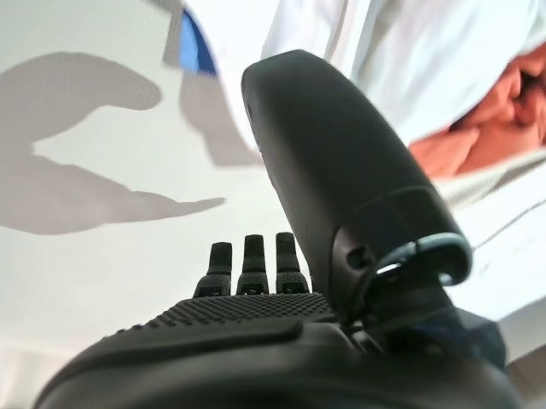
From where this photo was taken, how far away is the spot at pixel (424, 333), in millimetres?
46 mm.
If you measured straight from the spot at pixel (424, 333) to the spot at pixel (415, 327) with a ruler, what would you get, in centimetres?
Close to 0.2 cm.
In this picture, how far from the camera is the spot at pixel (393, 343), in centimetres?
Estimated at 4.7 cm.
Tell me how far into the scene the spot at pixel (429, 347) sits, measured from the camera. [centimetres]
About 4.6 cm.
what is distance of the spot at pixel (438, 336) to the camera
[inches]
It's about 1.8 in away.
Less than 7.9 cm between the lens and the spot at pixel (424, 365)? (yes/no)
Yes
